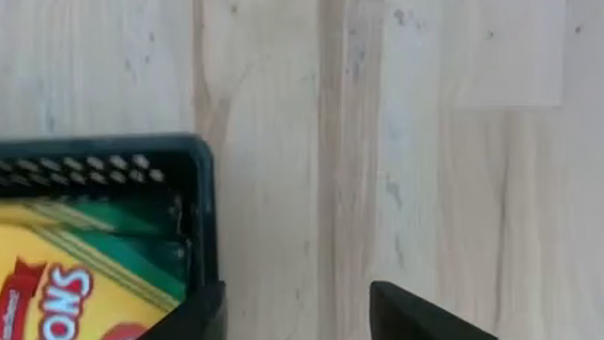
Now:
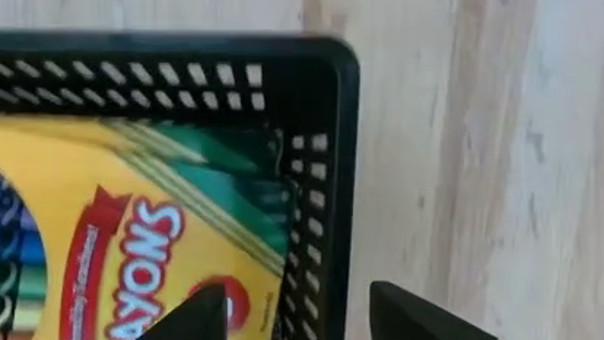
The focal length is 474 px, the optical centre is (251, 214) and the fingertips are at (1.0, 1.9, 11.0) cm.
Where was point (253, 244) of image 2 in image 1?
[154, 294]
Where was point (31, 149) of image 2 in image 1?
out of view
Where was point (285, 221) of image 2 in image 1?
[181, 273]
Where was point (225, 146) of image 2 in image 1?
[131, 214]
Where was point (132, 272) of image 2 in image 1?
[49, 326]
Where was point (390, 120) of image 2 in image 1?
[274, 181]
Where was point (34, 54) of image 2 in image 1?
out of view
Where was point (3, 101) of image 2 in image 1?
out of view
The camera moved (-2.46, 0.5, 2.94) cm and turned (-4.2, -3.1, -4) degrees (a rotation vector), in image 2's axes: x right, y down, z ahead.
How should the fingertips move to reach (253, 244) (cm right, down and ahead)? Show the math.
Match in image 1: (154, 294)
Lens distortion: small
With the camera's turn undone = (154, 294) rotated by (4.2, 3.1, 4) degrees = (177, 252)
Shift in x = 177 - 253 = -76 px
Pixels from centre = 177 - 251 = -74 px
Depth = (focal length × move right - pixels from centre × move ahead) / shift = (474 × (-2.46) - (-74) × 2.94) / (-76) = (-1166.04 - (-217.56)) / (-76) = -948.48 / (-76) = 12.5 cm
Right of the camera = (x - centre x) × depth / focal length = (253 - 251) × 12.5 / 474 = 0.1 cm
Down from the camera = (y - centre y) × depth / focal length = (244 - 214) × 12.5 / 474 = 0.8 cm
Offset = (right, down, depth) - fingertips = (0.1, 0.8, 12.5) - (1.0, 1.9, 11.0) = (-0.9, -1.1, 1.5) cm
Would closing now pinch that exact spot? no
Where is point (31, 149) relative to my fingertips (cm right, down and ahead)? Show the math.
Match in image 1: out of view, so can't triangulate
Depth by eye ≈ 9.9 cm
Right of the camera = (x - centre x) × depth / focal length = (31 - 251) × 9.9 / 474 = -4.6 cm
Down from the camera = (y - centre y) × depth / focal length = (149 - 214) × 9.9 / 474 = -1.4 cm
Offset = (right, down, depth) - fingertips = (-4.6, -1.4, 9.9) - (1.0, 1.9, 11.0) = (-5.6, -3.3, -1.1) cm
Would closing now pinch that exact spot? no
